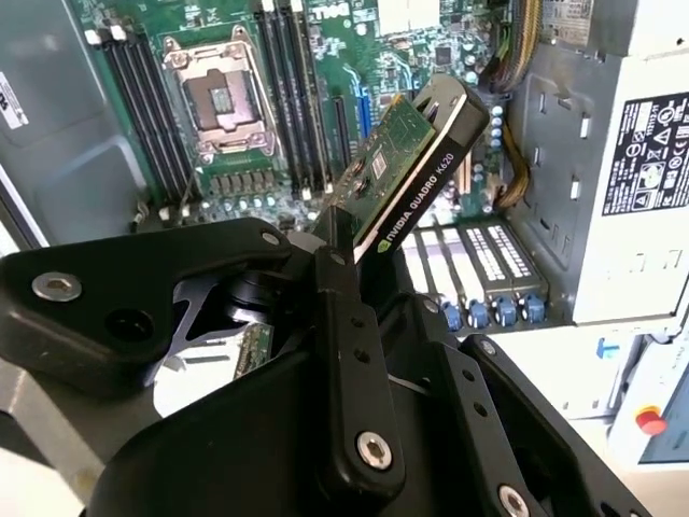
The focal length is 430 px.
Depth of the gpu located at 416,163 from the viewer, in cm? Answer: 12.9
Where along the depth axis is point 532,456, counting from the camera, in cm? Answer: 8.7
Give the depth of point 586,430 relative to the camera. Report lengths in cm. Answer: 60.7
